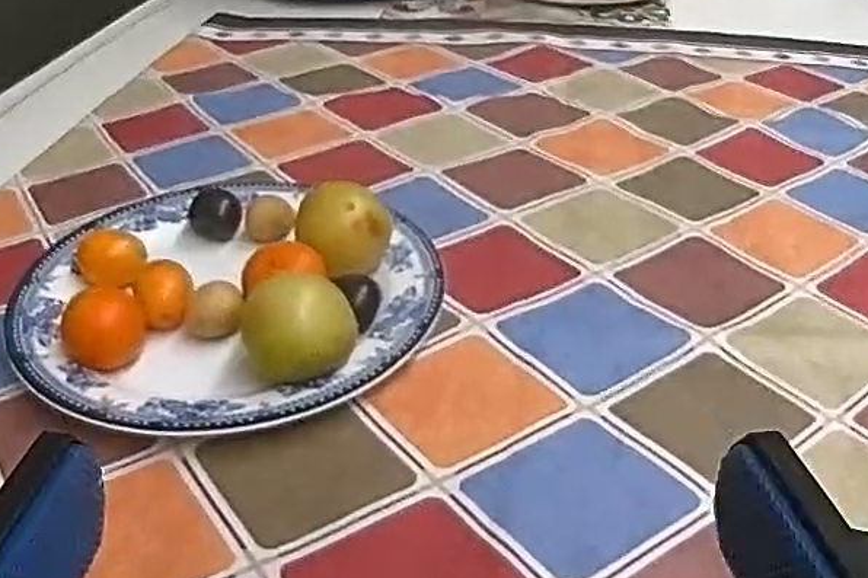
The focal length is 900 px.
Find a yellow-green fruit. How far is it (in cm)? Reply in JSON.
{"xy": [342, 222], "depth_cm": 43.1}
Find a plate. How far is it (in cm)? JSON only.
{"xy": [190, 386], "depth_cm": 38.0}
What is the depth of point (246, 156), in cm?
59.9
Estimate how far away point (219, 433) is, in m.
0.336
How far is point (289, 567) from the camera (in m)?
0.292
